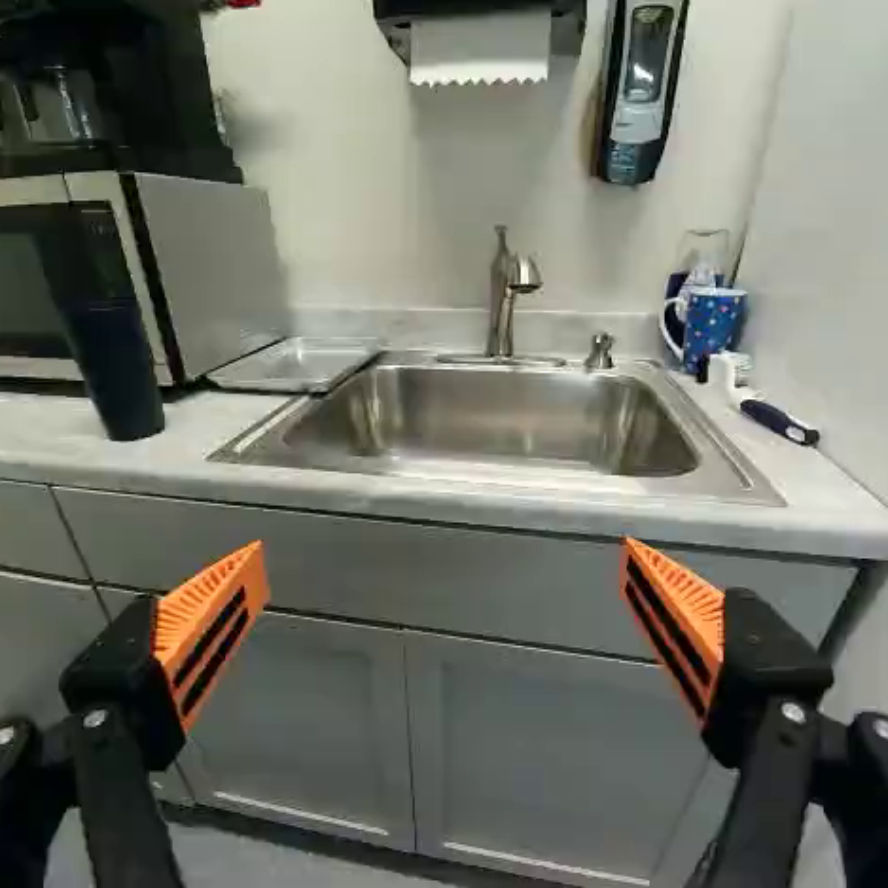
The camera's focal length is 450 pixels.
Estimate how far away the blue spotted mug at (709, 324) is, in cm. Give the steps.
Physical size ~ 12.5 cm
Endpoints: (687, 289), (726, 349)
Size in the image = sqrt((726 - 687)**2 + (349 - 289)**2) = 72 px
Depth = focal length * physical size / size in the image = 450 * 12.5 / 72 = 78.1 cm
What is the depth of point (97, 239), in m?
0.62
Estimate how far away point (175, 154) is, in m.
0.70
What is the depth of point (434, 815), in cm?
75.3
